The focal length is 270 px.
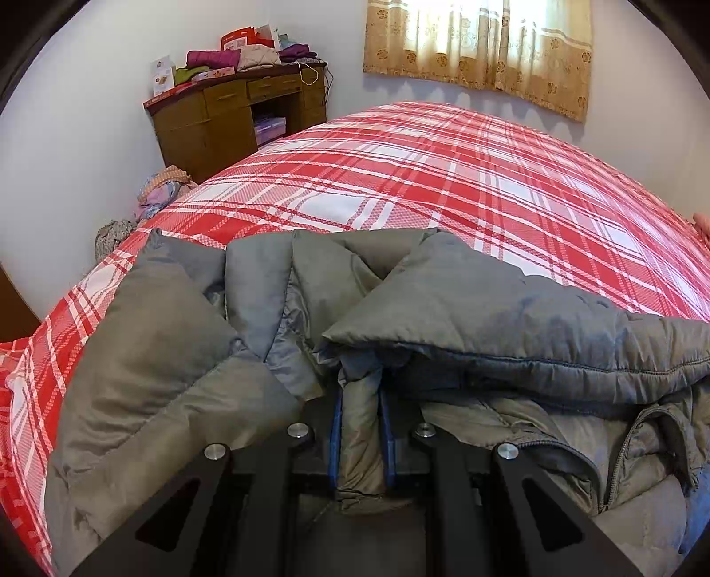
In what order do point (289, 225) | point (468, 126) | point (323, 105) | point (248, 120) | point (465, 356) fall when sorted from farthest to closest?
point (323, 105) → point (248, 120) → point (468, 126) → point (289, 225) → point (465, 356)

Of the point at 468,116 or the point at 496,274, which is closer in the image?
the point at 496,274

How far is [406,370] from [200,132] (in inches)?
53.43

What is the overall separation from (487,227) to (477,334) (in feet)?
0.497

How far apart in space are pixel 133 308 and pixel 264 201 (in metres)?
0.170

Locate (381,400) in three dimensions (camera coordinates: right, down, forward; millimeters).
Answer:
(8, 34, 90)

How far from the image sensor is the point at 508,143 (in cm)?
42.7

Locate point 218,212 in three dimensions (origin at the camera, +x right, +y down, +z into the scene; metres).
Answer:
(-0.126, -0.081, 0.213)

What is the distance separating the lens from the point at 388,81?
132.3 cm

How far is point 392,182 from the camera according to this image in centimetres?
24.4

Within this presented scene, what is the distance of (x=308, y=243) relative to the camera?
0.426 feet

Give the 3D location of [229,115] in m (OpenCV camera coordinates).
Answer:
(-0.611, -0.883, 0.957)

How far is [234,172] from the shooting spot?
0.972ft

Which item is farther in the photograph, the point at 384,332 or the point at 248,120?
the point at 248,120

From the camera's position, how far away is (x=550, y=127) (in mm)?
1059

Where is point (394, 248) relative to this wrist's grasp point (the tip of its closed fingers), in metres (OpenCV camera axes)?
(0.018, -0.062, 0.003)

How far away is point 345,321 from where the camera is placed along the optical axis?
0.095 metres

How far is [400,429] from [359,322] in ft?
0.124

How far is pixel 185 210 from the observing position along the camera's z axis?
229 mm

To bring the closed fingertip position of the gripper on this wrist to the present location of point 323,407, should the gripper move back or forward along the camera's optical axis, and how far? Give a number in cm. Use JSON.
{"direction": "back", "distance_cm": 4.7}

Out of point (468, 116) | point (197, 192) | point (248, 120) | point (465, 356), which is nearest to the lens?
point (465, 356)

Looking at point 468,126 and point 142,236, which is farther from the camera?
point 468,126

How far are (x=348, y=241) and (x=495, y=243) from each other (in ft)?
0.398

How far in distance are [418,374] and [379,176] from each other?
22.0cm

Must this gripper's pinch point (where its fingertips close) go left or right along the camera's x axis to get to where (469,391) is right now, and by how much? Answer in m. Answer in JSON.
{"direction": "right", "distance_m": 0.043}

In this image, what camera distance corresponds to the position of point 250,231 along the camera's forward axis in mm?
188

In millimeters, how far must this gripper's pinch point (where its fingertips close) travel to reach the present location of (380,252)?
61
